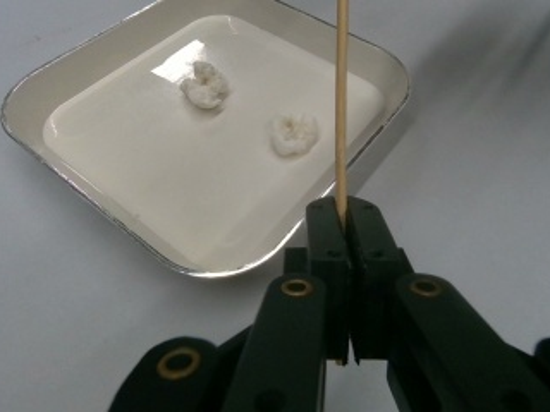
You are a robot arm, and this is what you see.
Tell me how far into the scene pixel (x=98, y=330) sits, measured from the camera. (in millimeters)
138mm
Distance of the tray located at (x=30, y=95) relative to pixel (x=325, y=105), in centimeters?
14.1cm
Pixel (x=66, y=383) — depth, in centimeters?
12.9cm
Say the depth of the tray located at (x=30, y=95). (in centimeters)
18.2cm
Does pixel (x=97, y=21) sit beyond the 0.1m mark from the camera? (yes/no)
yes
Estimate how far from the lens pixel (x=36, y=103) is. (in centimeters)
18.5cm
